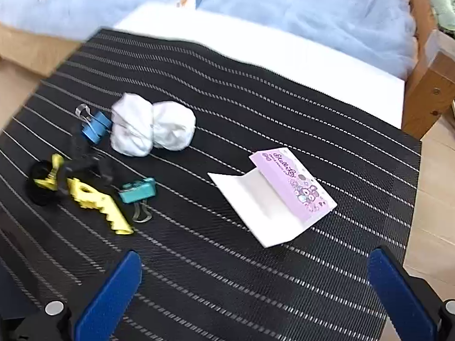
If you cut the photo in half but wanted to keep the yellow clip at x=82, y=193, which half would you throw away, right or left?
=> right
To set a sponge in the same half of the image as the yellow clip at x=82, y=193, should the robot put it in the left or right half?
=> left
